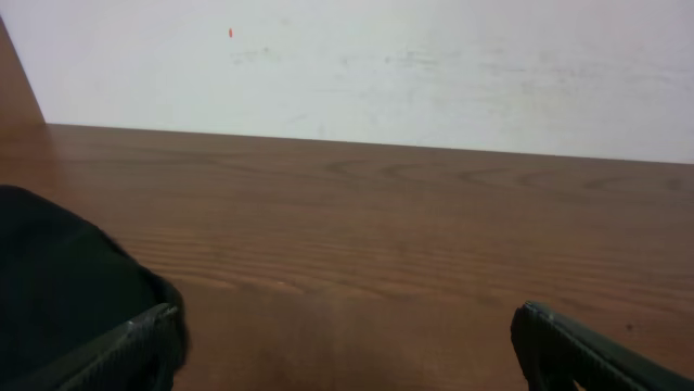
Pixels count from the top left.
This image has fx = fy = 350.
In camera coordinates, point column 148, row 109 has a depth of 0.606 m.
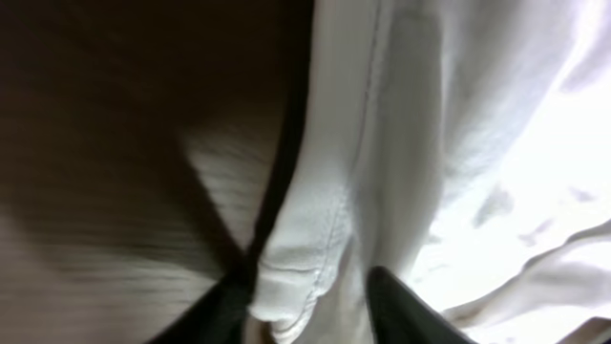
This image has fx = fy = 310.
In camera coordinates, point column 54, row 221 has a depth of 0.064 m.
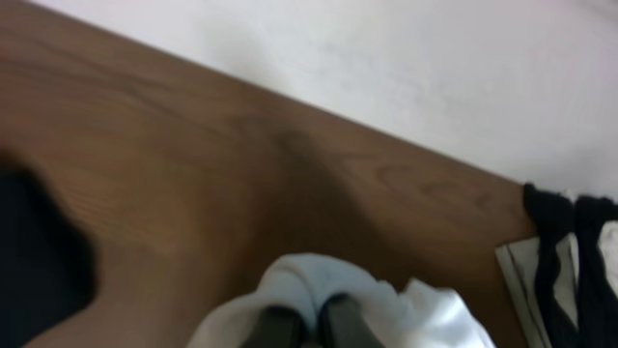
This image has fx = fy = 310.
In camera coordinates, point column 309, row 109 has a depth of 0.627 m.
